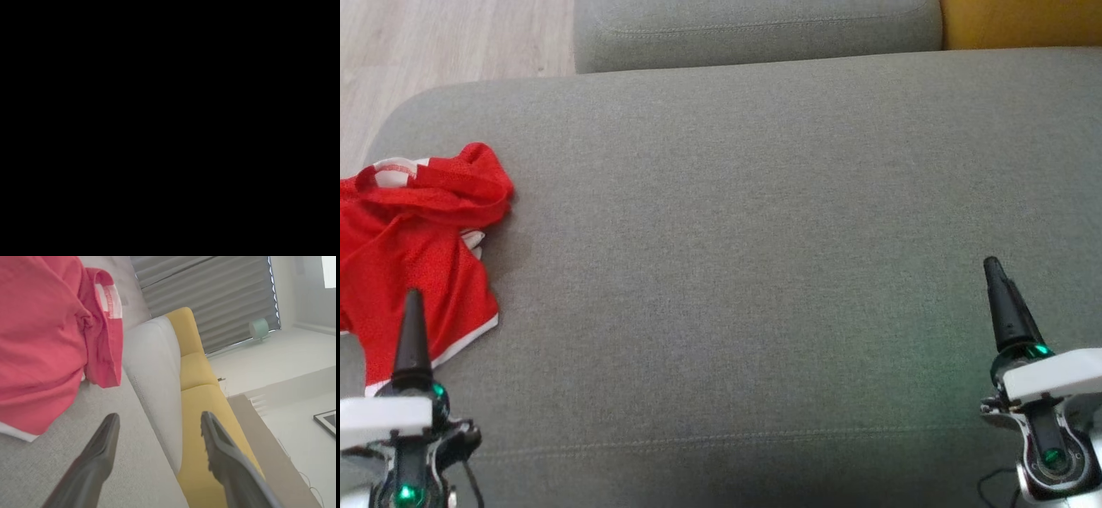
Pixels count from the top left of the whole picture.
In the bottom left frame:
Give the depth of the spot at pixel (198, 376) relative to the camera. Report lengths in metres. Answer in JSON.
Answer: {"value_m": 1.946}
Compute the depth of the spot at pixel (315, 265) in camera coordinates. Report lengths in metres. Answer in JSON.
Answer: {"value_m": 2.847}
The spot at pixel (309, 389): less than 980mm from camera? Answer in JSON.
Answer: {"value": false}
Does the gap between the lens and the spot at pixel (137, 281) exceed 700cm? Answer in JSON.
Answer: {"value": false}
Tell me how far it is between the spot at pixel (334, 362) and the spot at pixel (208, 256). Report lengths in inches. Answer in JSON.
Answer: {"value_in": 92.8}
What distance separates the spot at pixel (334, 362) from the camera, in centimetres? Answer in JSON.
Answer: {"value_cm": 201.0}
